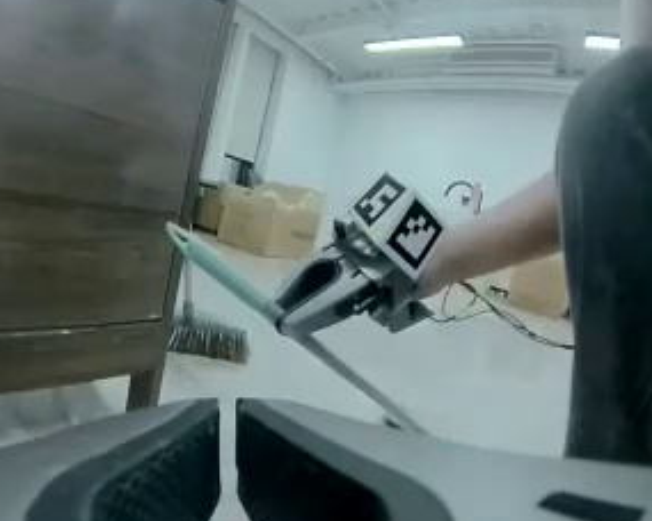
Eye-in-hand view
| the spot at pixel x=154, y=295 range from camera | 0.4 m |
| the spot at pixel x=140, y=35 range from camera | 0.3 m |
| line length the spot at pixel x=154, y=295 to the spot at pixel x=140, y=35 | 0.3 m |
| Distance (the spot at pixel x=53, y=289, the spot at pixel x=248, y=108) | 4.4 m |
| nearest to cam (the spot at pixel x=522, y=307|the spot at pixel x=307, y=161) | the spot at pixel x=522, y=307 |
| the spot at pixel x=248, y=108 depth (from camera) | 4.2 m |
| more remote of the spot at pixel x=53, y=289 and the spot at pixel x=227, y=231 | the spot at pixel x=227, y=231 |
